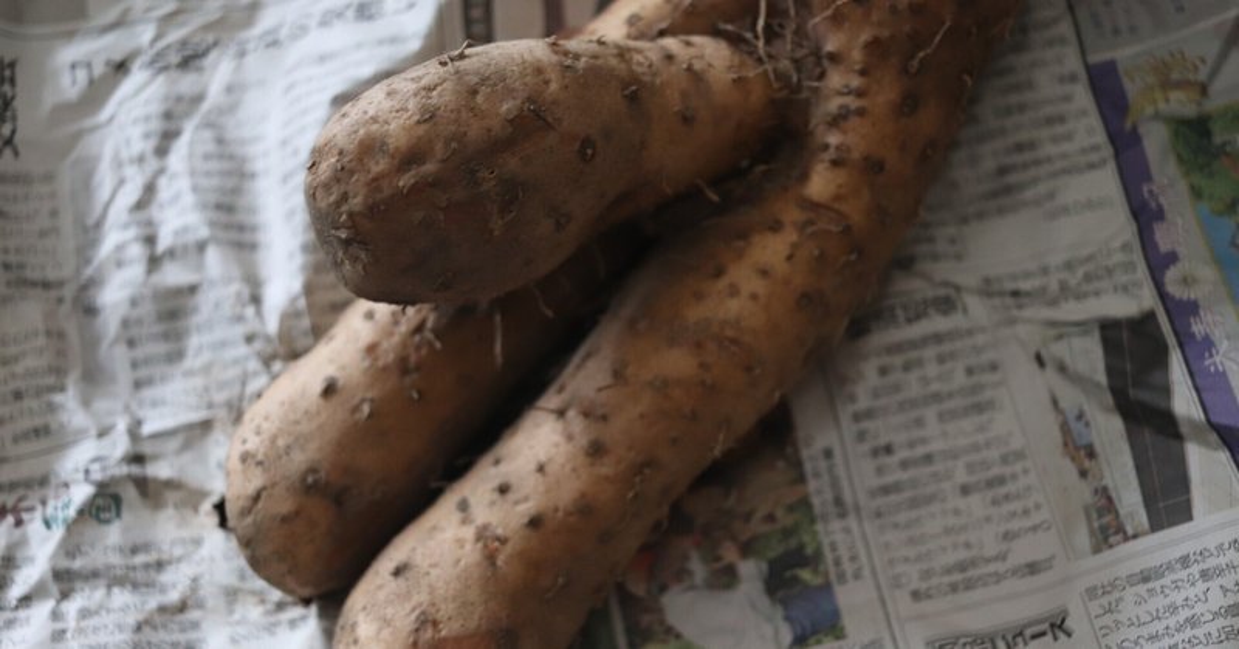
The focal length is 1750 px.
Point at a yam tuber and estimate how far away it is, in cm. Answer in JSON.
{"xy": [524, 158], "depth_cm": 51.3}
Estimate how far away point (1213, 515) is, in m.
0.591
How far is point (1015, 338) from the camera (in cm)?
62.9
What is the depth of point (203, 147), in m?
0.663
